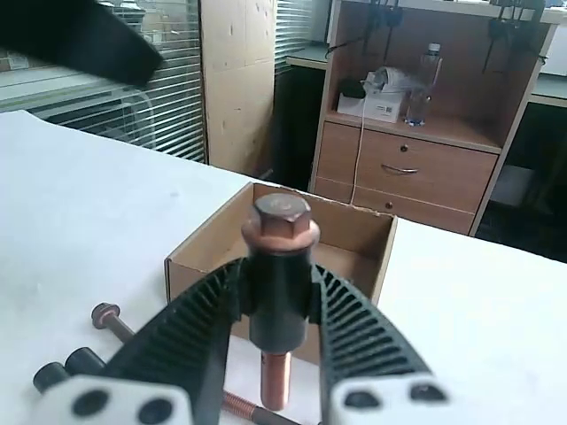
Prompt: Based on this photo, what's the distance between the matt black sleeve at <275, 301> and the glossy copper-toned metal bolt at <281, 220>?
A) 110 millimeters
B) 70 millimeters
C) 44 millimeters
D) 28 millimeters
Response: D

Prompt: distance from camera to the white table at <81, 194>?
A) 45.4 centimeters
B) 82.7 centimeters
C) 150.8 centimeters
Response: A

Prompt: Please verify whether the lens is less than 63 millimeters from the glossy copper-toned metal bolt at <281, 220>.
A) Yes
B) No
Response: B

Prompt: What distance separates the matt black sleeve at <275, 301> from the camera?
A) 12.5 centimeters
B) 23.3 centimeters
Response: A

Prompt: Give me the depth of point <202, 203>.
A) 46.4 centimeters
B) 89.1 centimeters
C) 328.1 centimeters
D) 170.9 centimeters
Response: A

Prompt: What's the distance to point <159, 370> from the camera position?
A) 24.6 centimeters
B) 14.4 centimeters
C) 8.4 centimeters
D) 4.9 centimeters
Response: C

